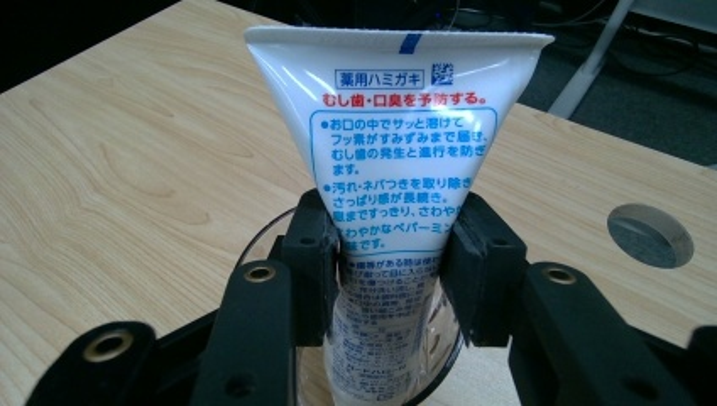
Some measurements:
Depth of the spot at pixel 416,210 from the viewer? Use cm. 8.4 centimetres
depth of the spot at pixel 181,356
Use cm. 6.5 centimetres
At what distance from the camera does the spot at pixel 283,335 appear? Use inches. 2.2 inches
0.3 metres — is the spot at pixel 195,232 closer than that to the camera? yes
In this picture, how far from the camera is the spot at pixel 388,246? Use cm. 8.5 centimetres
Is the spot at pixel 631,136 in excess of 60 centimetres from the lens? yes
